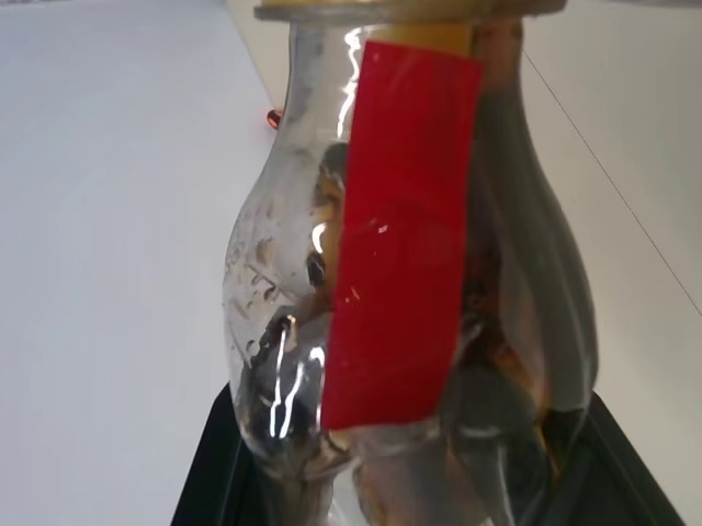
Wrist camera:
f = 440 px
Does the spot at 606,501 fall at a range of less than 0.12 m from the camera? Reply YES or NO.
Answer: YES
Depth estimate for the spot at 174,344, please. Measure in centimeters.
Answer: 46.2 cm
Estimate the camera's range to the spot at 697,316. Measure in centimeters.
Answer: 22.6 cm
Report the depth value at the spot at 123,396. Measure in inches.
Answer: 16.6 in
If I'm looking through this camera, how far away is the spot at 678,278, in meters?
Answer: 0.229 m
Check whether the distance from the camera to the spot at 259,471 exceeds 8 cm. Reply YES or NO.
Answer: NO
